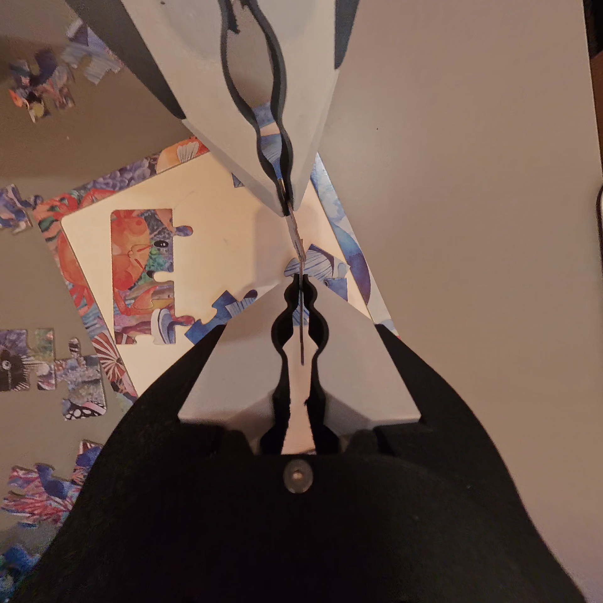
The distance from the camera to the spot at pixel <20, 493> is 19.6 cm.
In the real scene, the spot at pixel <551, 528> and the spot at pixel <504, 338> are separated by 14.7 cm, point to point.
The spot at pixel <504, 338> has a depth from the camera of 19.0 cm.
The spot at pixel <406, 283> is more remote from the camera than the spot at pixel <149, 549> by 15.1 cm.
